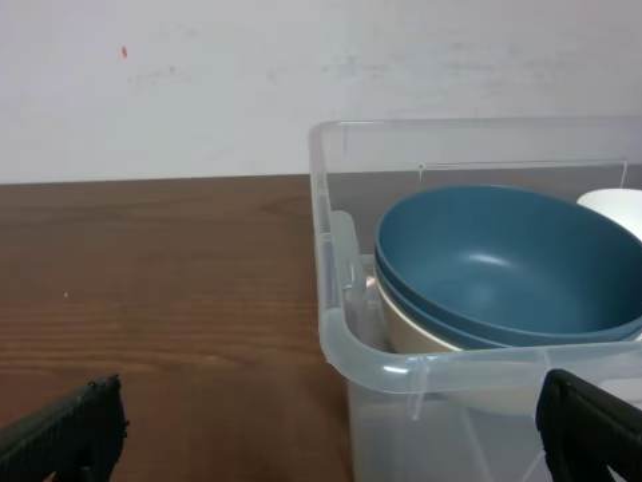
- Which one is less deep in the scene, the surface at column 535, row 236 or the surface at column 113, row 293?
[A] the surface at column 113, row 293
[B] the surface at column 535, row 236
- [B] the surface at column 535, row 236
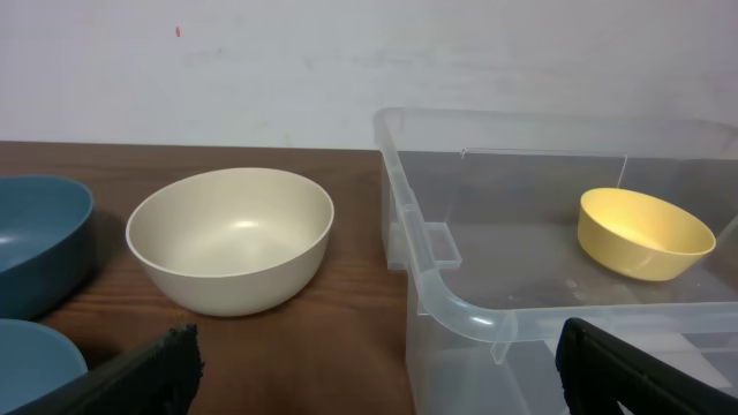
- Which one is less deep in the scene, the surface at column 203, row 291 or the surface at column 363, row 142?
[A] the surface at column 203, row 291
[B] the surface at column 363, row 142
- [A] the surface at column 203, row 291
